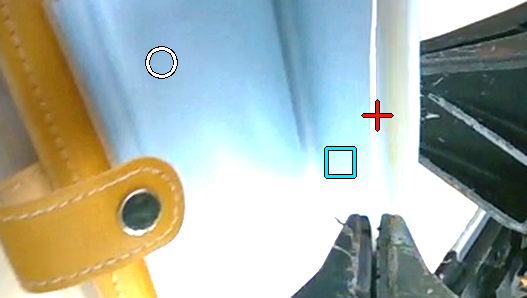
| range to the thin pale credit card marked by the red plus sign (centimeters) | 16.2 |
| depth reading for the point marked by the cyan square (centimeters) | 19.5 |
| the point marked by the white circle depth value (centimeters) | 16.4 |
